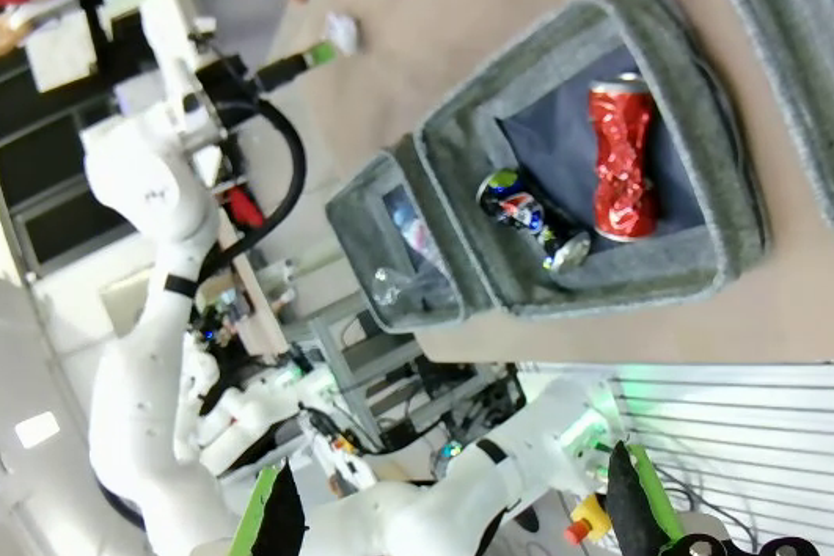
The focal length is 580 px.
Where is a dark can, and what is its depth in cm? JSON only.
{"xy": [509, 200], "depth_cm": 53.7}
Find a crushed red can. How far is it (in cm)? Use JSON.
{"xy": [621, 106], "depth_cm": 37.6}
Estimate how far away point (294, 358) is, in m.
2.442
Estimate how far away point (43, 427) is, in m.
3.516
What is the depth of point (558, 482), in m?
0.879
